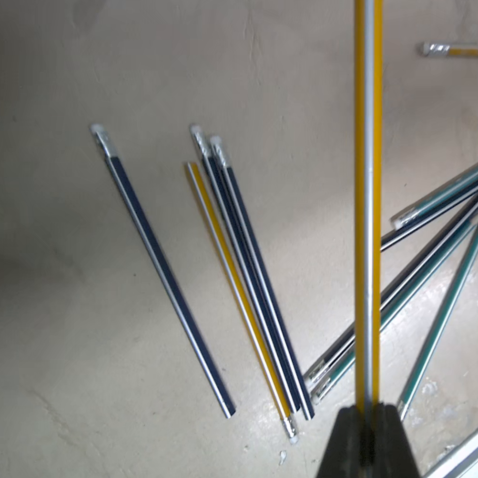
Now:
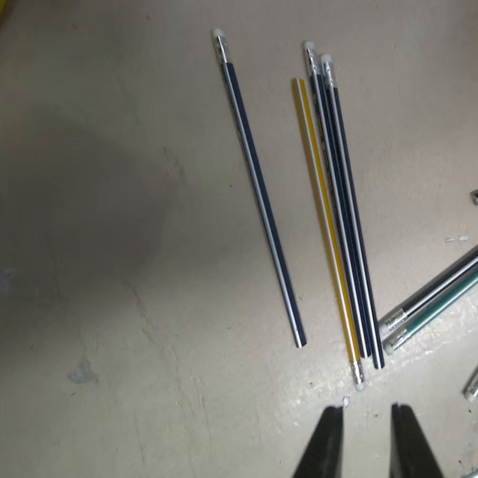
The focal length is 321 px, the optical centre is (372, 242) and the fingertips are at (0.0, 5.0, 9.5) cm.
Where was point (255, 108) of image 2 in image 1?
[149, 196]
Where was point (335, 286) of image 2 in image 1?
[256, 352]
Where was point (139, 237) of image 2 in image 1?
[40, 343]
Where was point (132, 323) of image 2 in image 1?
[45, 430]
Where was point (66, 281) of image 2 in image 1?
out of view
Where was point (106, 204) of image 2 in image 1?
out of view
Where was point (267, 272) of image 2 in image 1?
[185, 352]
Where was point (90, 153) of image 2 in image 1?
out of view
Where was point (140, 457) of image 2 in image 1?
out of view
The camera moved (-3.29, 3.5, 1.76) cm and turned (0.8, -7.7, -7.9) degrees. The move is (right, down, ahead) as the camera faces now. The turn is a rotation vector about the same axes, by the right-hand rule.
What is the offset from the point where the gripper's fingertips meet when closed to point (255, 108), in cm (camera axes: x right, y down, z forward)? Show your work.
Match in image 1: (149, 196)
Lens distortion: small, but non-square pixels can throw off triangulation
Depth ≈ 18.9 cm
Right of the camera ≈ -6.9 cm
Down from the camera ≈ -7.3 cm
Offset = (right, down, depth) − fingertips = (-6.9, -7.3, 18.9) − (0.0, 5.0, 9.5) = (-6.9, -12.3, 9.4) cm
Is that point where the fingertips would close? no
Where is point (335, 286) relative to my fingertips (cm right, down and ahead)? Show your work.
Match in image 1: (256, 352)
Lens distortion: small, but non-square pixels can throw off triangulation
Depth ≈ 20.1 cm
Right of the camera ≈ -2.3 cm
Down from the camera ≈ 2.6 cm
Offset = (right, down, depth) − fingertips = (-2.3, 2.6, 20.1) − (0.0, 5.0, 9.5) = (-2.3, -2.4, 10.6) cm
Is that point where the fingertips would close? no
